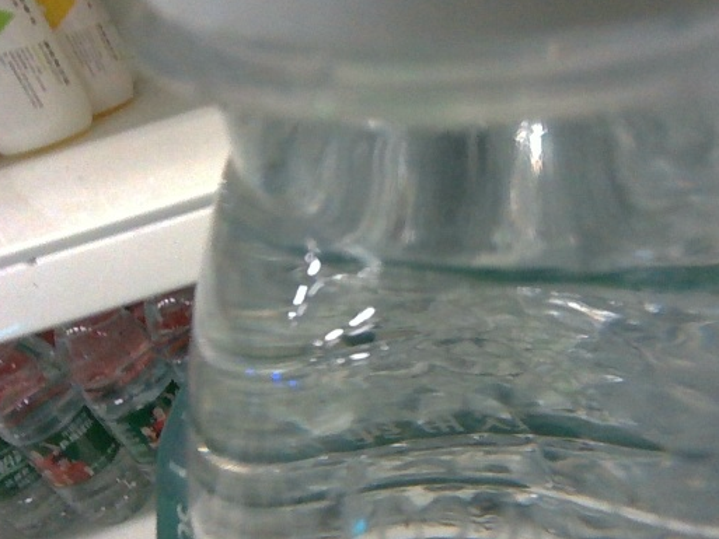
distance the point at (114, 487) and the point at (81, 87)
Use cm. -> roughly 31 cm
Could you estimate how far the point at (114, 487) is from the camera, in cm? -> roughly 46 cm
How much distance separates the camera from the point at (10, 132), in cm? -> roughly 33 cm
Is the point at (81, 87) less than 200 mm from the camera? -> no
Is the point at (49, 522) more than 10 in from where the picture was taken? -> yes
